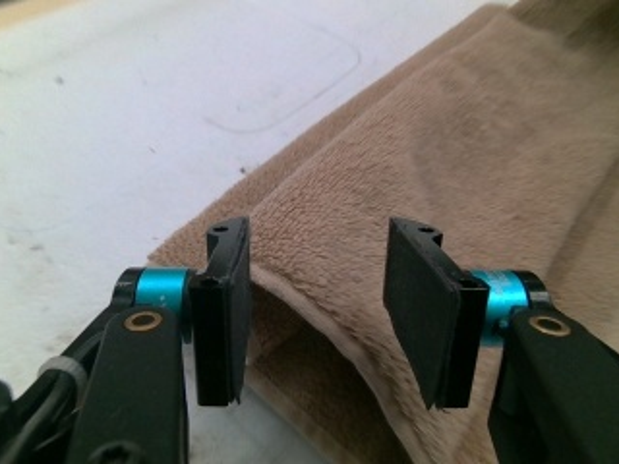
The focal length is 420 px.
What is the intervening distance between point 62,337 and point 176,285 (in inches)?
4.96

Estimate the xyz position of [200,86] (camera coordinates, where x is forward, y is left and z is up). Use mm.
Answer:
(289, 77, 103)

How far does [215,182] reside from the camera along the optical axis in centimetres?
23.4

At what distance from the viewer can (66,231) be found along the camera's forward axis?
20.2cm

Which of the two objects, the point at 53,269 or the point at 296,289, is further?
the point at 53,269

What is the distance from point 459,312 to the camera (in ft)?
0.250

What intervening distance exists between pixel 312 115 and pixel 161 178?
4.34 inches

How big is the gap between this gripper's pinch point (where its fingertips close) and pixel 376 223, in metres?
0.074

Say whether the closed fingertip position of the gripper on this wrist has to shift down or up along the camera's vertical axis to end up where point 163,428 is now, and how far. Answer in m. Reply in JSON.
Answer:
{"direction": "down", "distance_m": 0.017}

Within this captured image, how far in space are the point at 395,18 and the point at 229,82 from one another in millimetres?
187

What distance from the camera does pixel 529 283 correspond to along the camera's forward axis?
0.083 meters

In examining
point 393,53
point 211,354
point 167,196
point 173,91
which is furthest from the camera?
point 393,53

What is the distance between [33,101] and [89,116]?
0.043 meters

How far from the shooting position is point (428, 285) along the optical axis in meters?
0.086

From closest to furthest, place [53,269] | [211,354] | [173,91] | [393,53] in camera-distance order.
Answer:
[211,354], [53,269], [173,91], [393,53]

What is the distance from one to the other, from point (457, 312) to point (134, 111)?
0.253m

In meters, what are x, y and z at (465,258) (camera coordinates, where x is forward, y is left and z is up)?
(0.190, -0.068, -0.011)

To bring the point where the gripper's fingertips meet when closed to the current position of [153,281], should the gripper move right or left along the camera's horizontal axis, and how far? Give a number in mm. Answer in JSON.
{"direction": "left", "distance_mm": 32}

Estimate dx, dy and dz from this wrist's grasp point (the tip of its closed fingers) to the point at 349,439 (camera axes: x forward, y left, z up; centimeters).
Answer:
(3.4, -1.2, -6.6)

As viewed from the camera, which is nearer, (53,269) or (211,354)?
(211,354)

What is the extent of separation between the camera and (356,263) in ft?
0.549

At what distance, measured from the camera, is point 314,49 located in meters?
0.339

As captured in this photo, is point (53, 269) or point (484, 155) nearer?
point (53, 269)

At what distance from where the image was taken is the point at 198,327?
0.074 meters

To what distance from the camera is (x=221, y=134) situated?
260 mm

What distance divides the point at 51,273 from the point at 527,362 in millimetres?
196

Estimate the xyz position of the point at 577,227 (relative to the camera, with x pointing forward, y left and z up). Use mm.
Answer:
(229, -140, 3)
